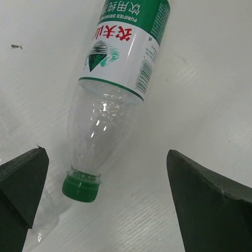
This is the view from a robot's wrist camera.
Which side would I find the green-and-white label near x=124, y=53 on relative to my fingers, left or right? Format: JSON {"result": "right"}
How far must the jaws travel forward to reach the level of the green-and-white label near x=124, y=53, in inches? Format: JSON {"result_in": 3.3}
